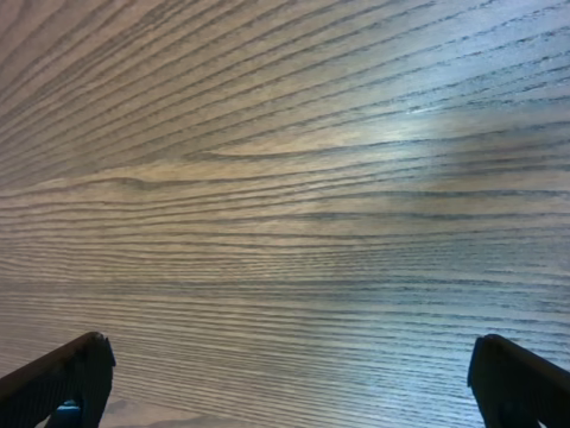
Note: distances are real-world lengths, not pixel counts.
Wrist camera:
Question: Measure the straight-line distance from pixel 232,215 to pixel 339,338.
Answer: 3.3 inches

Question: Estimate how far pixel 266,54 lies from pixel 120,162 in the physical scene.
Answer: 4.5 inches

Question: Am I right that pixel 542,404 is closer to the camera than pixel 120,162, or not? Return a boolean.
Answer: true

Question: i need the depth for pixel 18,285
Answer: 12.2 inches

